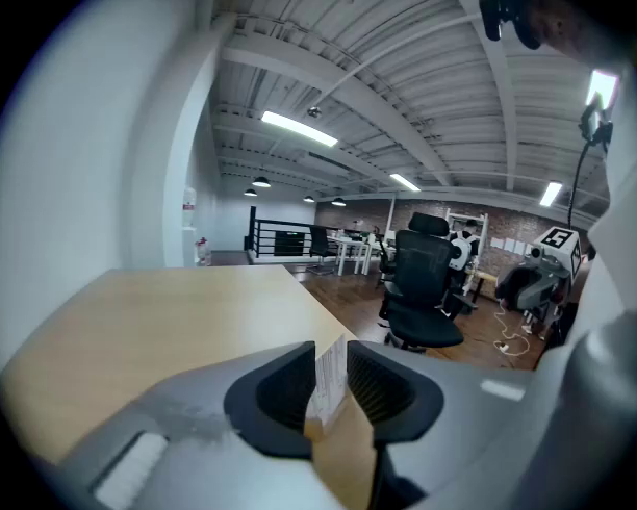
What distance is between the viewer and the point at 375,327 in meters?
1.581

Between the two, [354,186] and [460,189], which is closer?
[460,189]

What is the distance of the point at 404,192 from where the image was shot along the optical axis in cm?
424.8

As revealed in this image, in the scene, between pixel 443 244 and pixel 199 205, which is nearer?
pixel 443 244

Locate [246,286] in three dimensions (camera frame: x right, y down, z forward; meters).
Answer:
(-0.280, 0.121, 0.573)

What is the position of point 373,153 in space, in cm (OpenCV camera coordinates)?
(125.3, -239.3, 321.8)

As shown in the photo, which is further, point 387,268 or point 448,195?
point 448,195

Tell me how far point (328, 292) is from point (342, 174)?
363.2 centimetres

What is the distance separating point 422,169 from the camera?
3146 millimetres

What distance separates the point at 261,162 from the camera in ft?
13.609

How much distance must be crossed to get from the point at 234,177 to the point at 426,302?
6269 mm

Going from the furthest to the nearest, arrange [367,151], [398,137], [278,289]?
[367,151], [398,137], [278,289]

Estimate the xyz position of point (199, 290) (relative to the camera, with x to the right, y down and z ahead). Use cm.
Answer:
(-41.7, 12.2, 47.1)

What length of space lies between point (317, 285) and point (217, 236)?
14.607 ft

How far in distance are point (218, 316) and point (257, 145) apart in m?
4.618

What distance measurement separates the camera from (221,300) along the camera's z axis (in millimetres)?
448

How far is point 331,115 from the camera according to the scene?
218.9 centimetres

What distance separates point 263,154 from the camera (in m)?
4.100

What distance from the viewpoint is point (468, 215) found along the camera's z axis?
283.0 centimetres

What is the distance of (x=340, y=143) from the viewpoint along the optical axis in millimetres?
3083

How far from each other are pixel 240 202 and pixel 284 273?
539.7 cm

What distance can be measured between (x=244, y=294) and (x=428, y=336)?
3.134ft

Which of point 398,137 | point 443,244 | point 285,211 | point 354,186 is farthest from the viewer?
point 285,211
